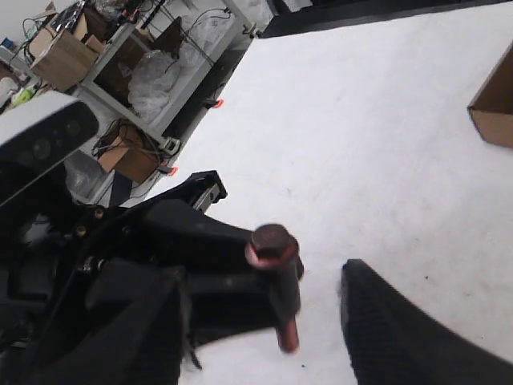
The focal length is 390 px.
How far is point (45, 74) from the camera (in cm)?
191.1
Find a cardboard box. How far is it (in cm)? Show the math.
Location: (134, 164)
Edges: (110, 134), (143, 182)
Apparent span = √((143 − 110)² + (182 − 134)²) = 58 px
Physical span ≈ 33.8 cm
Distance from the camera = focal length × physical span / apparent span = 390 × 33.8 / 58 = 227.3 cm
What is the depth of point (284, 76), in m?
0.666
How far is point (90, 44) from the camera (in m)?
2.033
